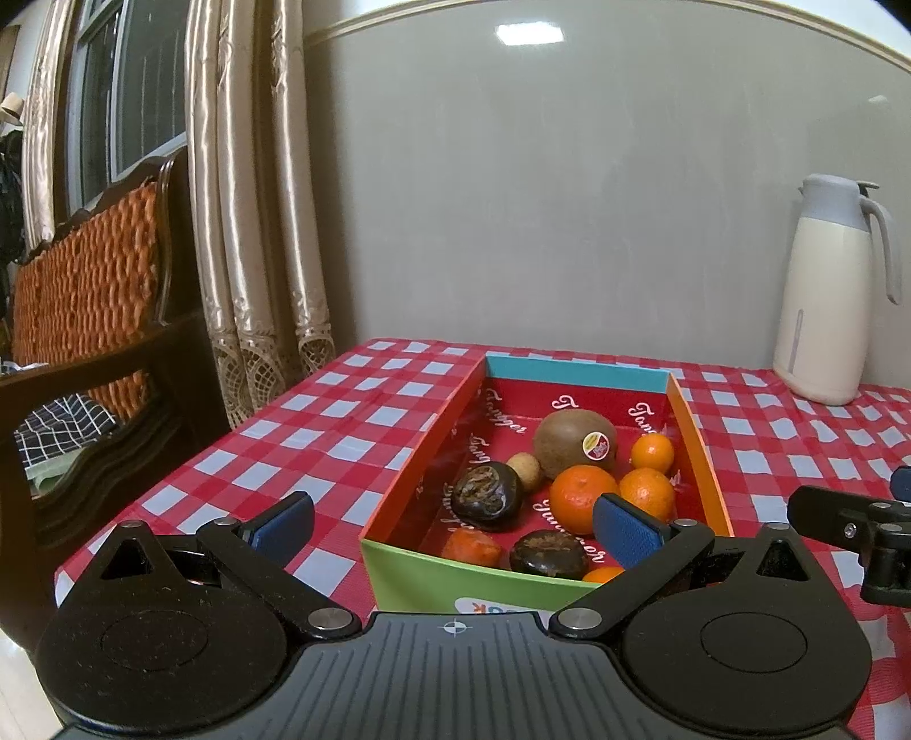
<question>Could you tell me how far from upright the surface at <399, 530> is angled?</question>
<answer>4 degrees</answer>
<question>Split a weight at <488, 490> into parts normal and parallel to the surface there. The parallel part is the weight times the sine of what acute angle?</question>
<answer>34 degrees</answer>
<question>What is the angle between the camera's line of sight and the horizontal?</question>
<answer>22 degrees</answer>
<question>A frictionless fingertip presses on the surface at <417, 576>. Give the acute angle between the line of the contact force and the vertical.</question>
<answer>89 degrees</answer>
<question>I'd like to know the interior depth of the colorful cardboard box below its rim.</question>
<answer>6cm</answer>
